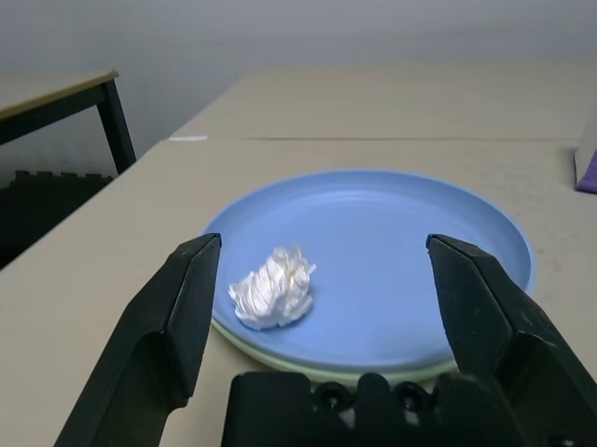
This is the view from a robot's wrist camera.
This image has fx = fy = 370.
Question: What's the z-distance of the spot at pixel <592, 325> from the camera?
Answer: About 19.1 centimeters from the camera.

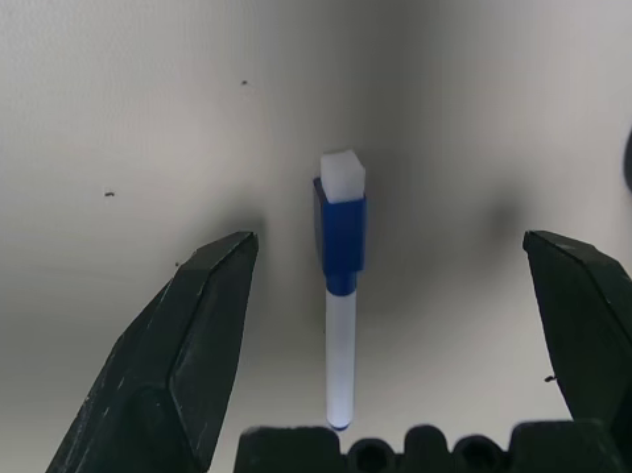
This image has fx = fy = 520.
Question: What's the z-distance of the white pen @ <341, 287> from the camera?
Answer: About 13.6 centimeters from the camera.

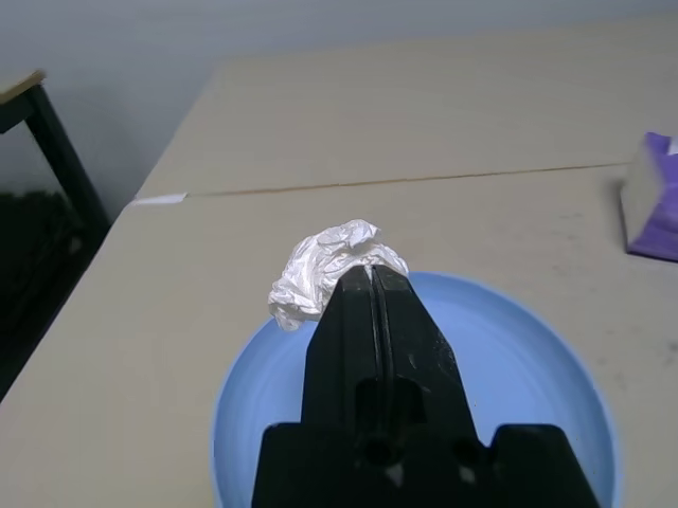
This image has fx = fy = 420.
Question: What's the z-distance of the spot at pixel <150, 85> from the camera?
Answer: About 122.3 centimeters from the camera.

